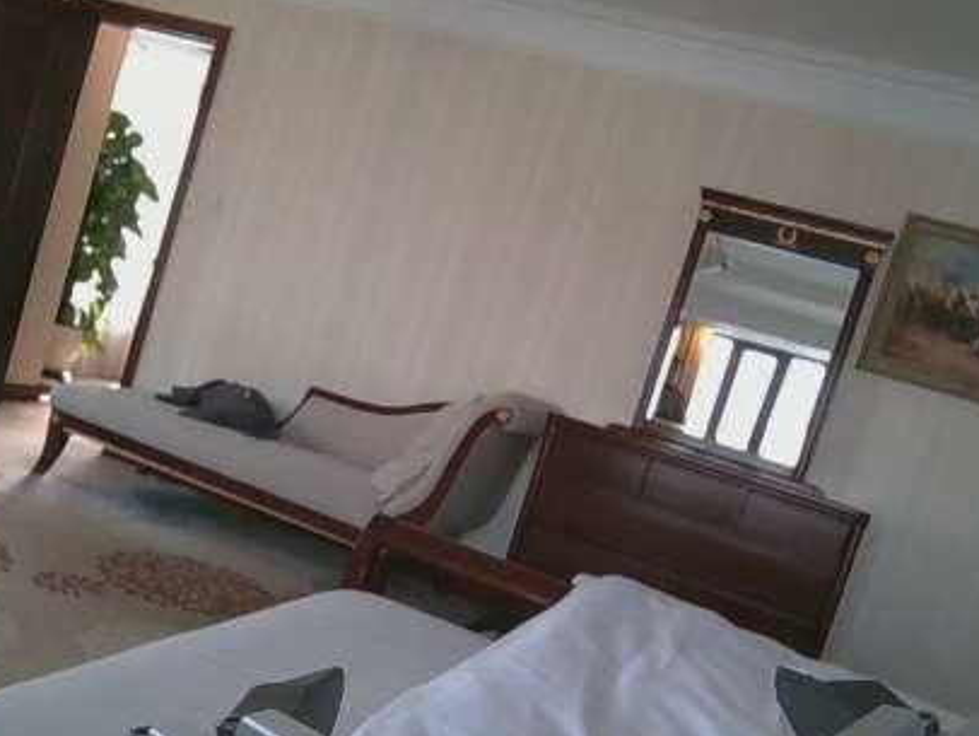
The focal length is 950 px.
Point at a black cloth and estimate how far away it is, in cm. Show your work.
Position in the image: (220, 401)
Edges: (172, 388), (276, 419)
Size in pixels = √((276 - 172)² + (419 - 388)²) = 109 px
Real size ≈ 46.2 cm
Distance = focal length × real size / size in pixels = 950 × 46.2 / 109 = 402.7 cm
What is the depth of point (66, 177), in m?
4.721
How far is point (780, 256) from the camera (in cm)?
356.5
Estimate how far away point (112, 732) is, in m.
1.042
